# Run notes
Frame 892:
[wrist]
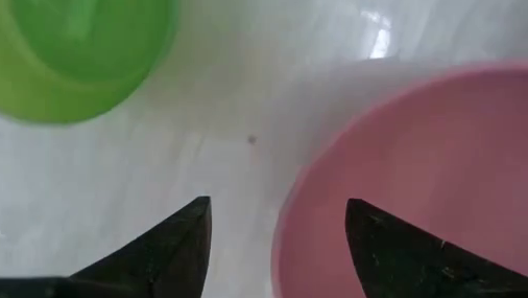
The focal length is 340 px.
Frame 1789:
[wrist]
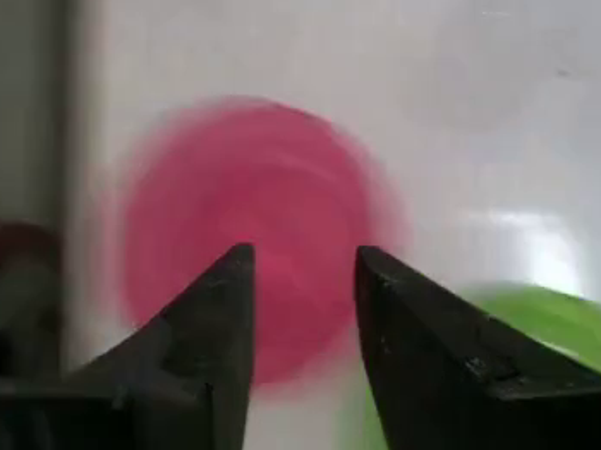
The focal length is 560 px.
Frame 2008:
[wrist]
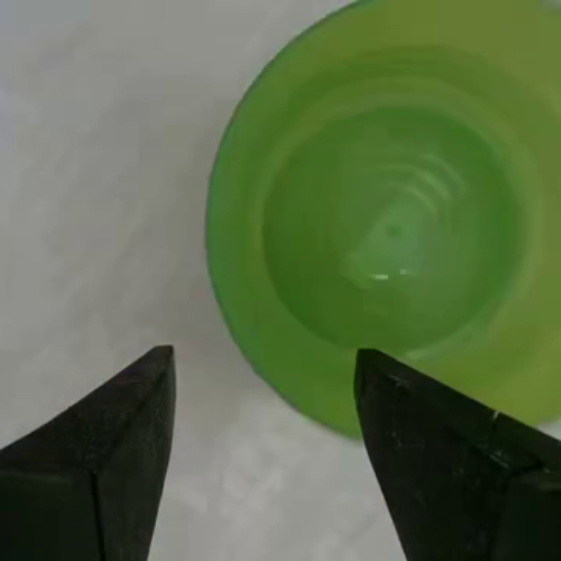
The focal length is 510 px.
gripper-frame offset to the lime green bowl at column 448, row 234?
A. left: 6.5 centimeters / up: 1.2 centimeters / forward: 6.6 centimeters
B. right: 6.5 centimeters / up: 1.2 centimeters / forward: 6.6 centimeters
B. right: 6.5 centimeters / up: 1.2 centimeters / forward: 6.6 centimeters
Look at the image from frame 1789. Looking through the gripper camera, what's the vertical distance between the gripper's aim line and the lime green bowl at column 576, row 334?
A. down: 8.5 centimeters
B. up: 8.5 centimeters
A. down: 8.5 centimeters
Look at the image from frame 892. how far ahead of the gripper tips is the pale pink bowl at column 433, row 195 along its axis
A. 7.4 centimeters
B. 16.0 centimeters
A. 7.4 centimeters
